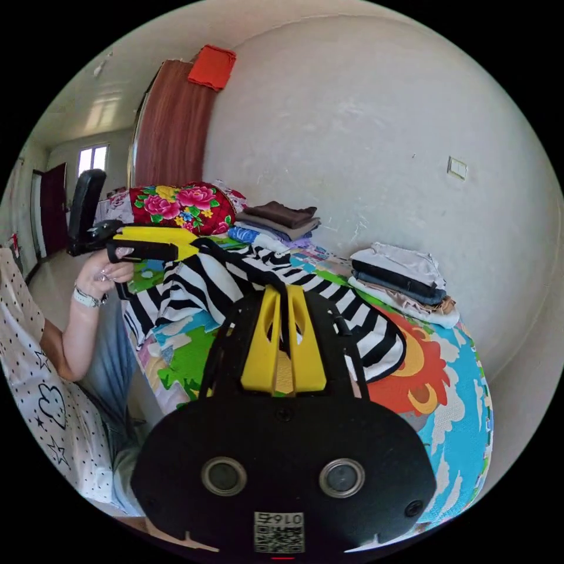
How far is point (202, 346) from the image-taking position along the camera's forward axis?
35.9cm

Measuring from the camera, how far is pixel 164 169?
4.234 ft

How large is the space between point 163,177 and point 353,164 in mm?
1940

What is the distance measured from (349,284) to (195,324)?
0.70 metres

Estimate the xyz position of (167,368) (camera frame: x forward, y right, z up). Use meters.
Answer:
(0.289, -0.260, -0.179)

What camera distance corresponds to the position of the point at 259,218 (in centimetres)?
106.3

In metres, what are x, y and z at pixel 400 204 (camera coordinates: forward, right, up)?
(0.838, 0.754, 0.535)

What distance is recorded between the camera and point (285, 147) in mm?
1107

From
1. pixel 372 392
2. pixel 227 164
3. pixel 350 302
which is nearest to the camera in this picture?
pixel 372 392

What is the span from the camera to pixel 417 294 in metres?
0.58

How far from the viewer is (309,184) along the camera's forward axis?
3.752 ft

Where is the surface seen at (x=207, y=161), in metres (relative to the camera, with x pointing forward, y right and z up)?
(1.638, -0.986, 1.622)

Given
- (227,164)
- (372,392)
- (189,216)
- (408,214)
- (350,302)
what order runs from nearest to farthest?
(372,392), (350,302), (408,214), (189,216), (227,164)

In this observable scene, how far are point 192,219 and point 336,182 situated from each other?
1085mm

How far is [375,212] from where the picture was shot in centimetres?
96.0

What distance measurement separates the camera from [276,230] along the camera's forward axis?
101.0 centimetres

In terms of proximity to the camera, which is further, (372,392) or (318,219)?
(318,219)

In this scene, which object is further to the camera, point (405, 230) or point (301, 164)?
point (301, 164)

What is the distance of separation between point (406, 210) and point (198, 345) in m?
1.27

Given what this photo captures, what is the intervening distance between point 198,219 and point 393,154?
144.4cm

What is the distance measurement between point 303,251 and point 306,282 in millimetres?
530

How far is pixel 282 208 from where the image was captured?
120.2 centimetres

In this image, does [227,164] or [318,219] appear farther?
[227,164]
